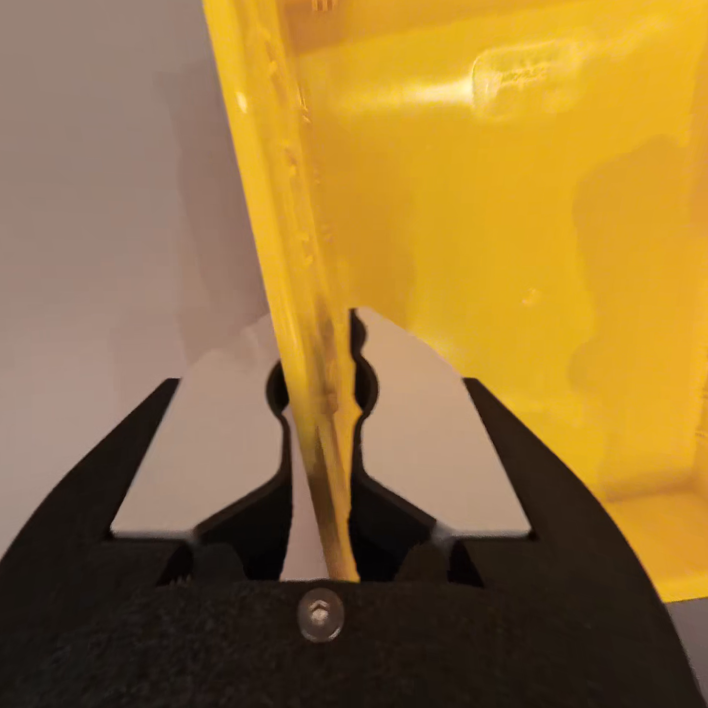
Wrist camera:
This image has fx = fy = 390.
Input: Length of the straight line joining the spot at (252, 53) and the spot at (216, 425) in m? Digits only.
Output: 0.08
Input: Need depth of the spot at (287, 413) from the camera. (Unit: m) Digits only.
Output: 0.20
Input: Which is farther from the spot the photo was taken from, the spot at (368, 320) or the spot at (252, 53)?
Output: spot at (368, 320)
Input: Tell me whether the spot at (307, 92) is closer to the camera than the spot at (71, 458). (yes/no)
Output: Yes
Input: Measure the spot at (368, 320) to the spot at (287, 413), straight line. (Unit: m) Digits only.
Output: 0.10
